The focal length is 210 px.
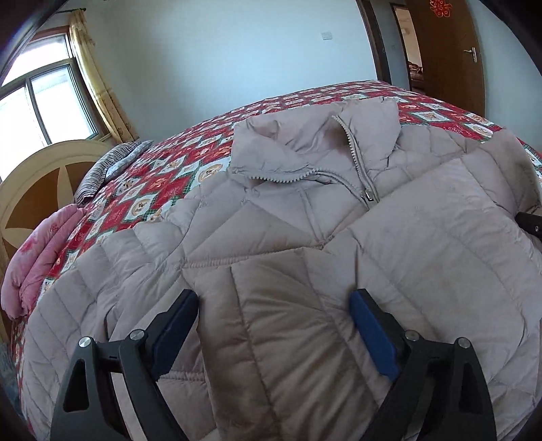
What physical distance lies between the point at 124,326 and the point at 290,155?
215 millimetres

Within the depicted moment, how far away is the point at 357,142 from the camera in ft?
0.682

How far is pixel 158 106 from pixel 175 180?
203.2 centimetres

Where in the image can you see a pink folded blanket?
(41, 258)

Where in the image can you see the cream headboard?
[30, 190]

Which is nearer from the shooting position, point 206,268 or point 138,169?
point 206,268

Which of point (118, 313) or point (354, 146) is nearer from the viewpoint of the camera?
point (118, 313)

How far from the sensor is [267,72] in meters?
1.542

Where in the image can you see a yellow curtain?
[98,85]

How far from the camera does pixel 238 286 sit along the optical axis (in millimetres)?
113

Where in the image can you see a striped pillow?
(97, 172)

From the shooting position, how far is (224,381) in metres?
0.080

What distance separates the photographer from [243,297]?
0.107 metres

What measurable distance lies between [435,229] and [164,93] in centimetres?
241.3

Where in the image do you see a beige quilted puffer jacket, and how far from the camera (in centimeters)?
(304, 210), 17.8 centimeters

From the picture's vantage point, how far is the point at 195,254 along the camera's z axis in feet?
0.539

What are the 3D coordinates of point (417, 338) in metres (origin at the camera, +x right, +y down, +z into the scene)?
(0.058, 0.042, 0.061)

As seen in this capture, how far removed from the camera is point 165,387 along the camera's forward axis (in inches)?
3.21

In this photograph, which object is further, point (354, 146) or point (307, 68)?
point (307, 68)

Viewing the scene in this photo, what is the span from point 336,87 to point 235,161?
956 mm

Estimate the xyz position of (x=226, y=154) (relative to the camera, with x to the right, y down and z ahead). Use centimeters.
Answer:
(-9.6, -16.0, 39.6)

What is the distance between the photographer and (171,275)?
15.1cm
